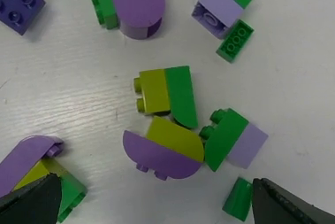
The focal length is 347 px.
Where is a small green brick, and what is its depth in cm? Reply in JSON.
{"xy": [239, 199], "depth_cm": 28.4}
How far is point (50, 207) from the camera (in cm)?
14.0
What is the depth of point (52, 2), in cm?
28.1
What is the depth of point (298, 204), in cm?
11.1
